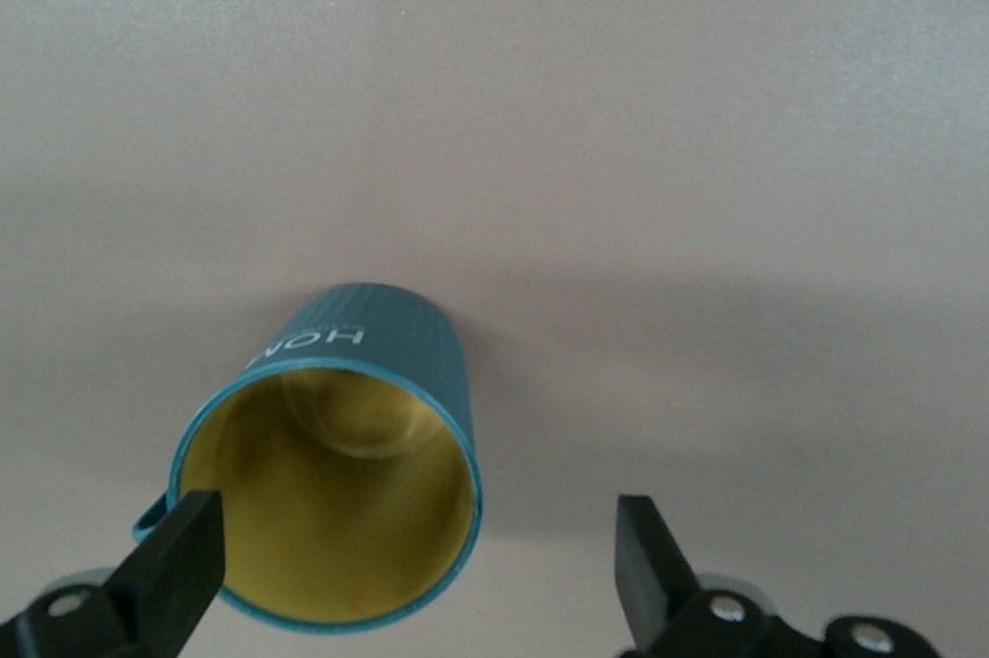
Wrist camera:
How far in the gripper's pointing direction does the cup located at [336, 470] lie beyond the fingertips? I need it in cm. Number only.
9.6

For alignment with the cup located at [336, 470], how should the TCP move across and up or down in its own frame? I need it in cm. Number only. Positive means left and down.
(+4.1, +3.2)

